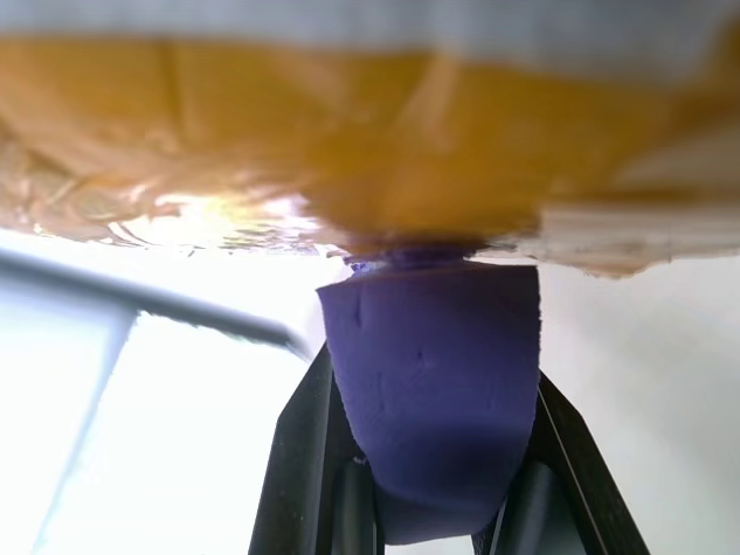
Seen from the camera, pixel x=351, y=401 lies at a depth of 6.1 cm.
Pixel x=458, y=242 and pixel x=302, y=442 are 3.5 cm apart.
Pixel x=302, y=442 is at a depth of 6.2 cm.
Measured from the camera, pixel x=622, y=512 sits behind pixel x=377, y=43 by 2.1 cm.
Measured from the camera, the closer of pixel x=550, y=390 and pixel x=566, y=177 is pixel x=566, y=177.
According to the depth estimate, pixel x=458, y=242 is 6.4 cm from the camera.
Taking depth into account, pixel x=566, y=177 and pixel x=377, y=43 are 2.6 cm apart.
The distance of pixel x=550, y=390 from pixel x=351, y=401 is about 3.3 cm.
